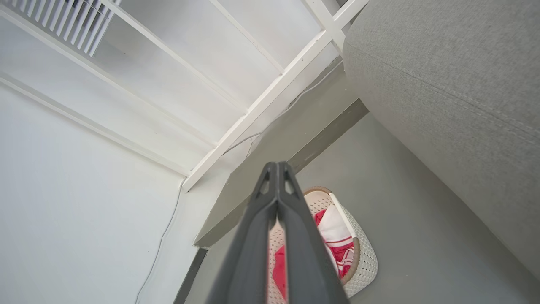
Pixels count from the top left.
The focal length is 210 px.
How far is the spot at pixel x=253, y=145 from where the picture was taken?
around 1.068 metres

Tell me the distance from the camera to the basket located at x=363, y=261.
around 0.351 metres

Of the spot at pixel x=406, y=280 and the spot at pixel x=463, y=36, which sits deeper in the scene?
the spot at pixel x=406, y=280

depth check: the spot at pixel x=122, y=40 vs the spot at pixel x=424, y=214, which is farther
the spot at pixel x=122, y=40

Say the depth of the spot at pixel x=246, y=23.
around 0.825 metres

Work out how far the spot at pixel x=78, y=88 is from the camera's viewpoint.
around 0.712 metres

